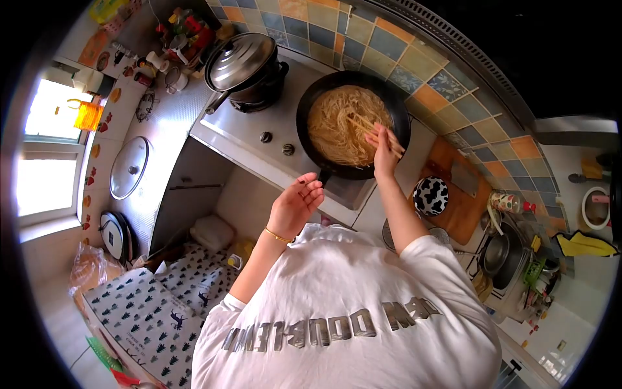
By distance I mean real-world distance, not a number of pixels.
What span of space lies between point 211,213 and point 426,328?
1.440 metres

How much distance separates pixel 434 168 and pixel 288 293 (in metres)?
0.645

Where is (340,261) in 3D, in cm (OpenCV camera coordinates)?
(3.3, 10.5, 32.6)

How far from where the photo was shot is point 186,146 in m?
0.690

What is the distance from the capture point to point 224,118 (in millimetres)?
2218

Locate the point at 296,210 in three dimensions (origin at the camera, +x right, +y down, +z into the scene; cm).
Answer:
(-4.8, 2.1, 38.4)

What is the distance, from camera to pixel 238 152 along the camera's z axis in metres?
0.658

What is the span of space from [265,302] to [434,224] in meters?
0.677

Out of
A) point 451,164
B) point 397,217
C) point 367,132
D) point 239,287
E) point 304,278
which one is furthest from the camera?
point 451,164

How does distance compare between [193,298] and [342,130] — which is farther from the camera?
[193,298]

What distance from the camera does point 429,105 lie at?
54.1cm

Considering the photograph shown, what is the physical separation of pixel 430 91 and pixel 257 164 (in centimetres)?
61.8

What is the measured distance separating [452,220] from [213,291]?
112.4 centimetres

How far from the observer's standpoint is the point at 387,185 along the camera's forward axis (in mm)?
426

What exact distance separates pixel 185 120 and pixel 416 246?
0.928 meters

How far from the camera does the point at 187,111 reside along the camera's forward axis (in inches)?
25.64

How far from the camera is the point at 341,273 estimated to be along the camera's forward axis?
0.950 ft

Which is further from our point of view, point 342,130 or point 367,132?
point 342,130

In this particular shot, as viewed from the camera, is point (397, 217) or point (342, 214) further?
point (342, 214)

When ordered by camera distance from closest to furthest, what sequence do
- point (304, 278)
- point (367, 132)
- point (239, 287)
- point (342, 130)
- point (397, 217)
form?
1. point (304, 278)
2. point (239, 287)
3. point (397, 217)
4. point (367, 132)
5. point (342, 130)

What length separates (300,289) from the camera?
0.264 meters

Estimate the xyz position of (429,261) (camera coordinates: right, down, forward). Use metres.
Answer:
(0.205, 0.117, 0.324)

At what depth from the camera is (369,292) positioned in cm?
24.0
